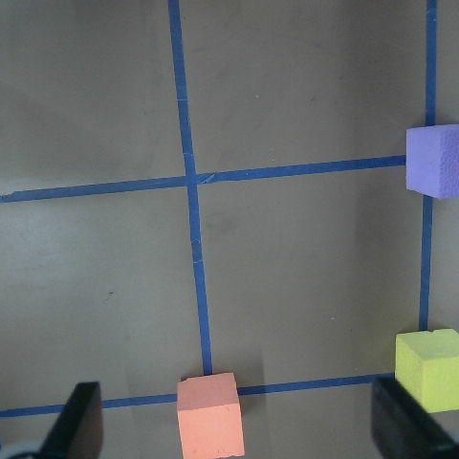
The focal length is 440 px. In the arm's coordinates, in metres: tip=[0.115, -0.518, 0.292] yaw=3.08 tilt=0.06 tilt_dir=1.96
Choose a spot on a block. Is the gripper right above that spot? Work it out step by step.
Block: pixel (440, 365)
Going straight down, the gripper lands at: (205, 239)
Error right in the picture ≈ 0.220 m
Error up in the picture ≈ -0.120 m
Picture right, in the arm's axes = (cos(yaw), sin(yaw)) = (cos(3.08), sin(3.08)) = (-0.998, 0.062)
Picture up, in the arm's axes = (-sin(yaw), cos(yaw)) = (-0.062, -0.998)
Move = error right × picture right + error up × picture up = 0.220 × (-0.998, 0.062) + (-0.120) × (-0.062, -0.998) = (-0.212, 0.133) m
Target = tip + move = (0.115, -0.518) + (-0.212, 0.133) = (-0.097, -0.385) m
Length of the move = √((-0.212)² + 0.133²) = 0.250 m
Lined up (within 0.02 m)? 0.250 ≥ 0.02, so no
